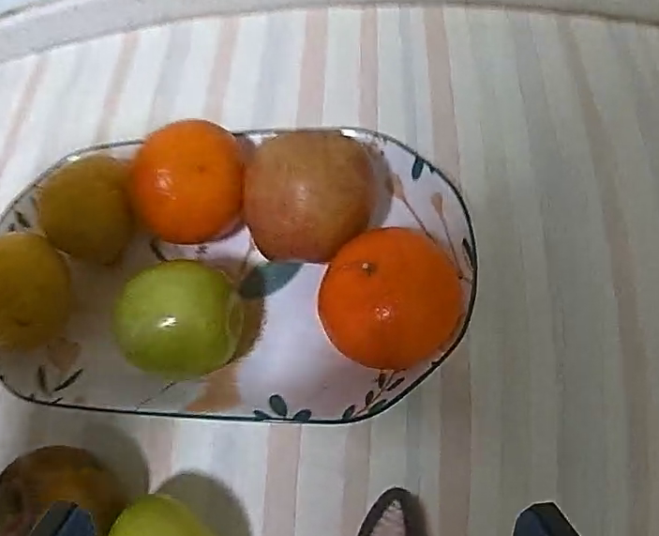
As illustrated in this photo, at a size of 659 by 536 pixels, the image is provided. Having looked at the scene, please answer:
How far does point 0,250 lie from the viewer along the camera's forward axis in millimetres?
261

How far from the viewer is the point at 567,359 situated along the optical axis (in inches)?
10.72

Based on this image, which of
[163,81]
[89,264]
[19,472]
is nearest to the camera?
[19,472]

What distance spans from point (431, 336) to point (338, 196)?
0.238ft

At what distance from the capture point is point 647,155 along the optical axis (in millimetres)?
319

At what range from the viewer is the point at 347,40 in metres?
0.379

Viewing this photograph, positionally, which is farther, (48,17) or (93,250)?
(48,17)

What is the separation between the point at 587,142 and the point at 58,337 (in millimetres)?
331

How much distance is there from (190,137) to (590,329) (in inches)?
8.76

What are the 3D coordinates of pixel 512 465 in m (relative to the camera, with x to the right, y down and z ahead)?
(0.088, 0.091, 0.254)

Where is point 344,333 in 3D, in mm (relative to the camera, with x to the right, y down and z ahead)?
(6, 27, 242)

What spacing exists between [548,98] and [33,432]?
1.213 feet

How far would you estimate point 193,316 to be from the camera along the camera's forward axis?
24.5 cm

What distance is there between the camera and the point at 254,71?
1.233 ft

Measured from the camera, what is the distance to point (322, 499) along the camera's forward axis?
256 millimetres

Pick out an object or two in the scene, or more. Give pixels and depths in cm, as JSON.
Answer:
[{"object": "oval patterned plate", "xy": [82, 392], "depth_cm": 27.1}, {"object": "brown pear-like fruit", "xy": [38, 486], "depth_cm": 21.7}, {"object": "green apple", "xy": [175, 318], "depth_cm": 24.5}]

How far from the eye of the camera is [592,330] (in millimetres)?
277

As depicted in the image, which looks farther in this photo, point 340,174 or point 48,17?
point 48,17
